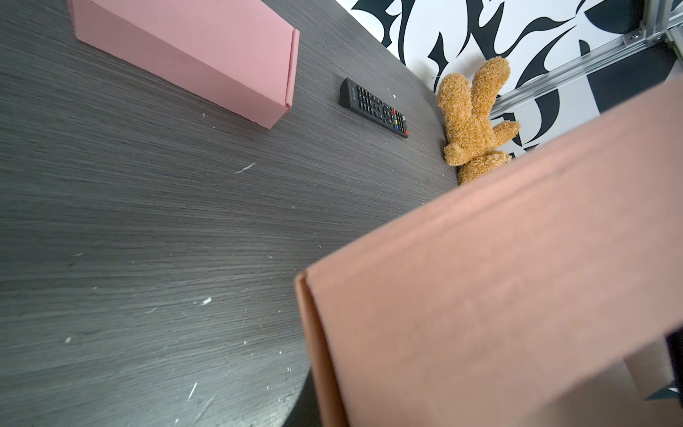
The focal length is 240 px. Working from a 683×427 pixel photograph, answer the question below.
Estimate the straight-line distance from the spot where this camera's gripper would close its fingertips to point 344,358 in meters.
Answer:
0.046

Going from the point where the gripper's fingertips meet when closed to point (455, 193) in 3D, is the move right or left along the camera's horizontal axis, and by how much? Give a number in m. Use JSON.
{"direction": "right", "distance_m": 0.027}

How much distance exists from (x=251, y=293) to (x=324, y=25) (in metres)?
0.383

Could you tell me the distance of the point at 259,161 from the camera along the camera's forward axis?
25.2cm

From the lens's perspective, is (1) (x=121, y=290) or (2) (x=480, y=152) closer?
(1) (x=121, y=290)

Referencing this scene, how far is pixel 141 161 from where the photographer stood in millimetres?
184

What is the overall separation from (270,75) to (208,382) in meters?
0.253

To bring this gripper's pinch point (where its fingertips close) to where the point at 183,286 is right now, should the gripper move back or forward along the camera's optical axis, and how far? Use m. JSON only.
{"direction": "forward", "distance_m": 0.091}

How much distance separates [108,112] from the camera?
0.177 metres

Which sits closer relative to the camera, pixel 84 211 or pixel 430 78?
pixel 84 211

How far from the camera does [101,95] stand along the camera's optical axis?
6.93 inches

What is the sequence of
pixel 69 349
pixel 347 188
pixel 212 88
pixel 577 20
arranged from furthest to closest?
pixel 577 20
pixel 347 188
pixel 212 88
pixel 69 349

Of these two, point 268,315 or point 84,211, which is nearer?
point 84,211

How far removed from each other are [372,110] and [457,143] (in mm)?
317

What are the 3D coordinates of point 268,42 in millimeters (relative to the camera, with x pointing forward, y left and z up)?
(241, 83, 152)

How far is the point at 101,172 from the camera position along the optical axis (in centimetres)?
16.7

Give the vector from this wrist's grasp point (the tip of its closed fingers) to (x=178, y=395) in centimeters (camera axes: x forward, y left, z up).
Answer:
(7.6, 12.2, -7.6)

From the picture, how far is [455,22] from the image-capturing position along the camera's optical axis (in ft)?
1.694

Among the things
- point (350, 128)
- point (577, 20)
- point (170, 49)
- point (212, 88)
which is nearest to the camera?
point (170, 49)

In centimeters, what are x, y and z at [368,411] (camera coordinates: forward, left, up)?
(4.9, -0.4, -4.0)

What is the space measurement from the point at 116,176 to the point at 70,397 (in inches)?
5.03

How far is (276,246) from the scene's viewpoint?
24.4cm

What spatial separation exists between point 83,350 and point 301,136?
24.5cm

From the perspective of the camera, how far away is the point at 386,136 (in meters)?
0.436

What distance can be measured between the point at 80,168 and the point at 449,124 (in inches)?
24.95

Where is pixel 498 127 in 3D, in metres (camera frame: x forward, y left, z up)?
(0.617, -0.384, 0.183)

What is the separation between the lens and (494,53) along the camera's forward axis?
1.972 ft
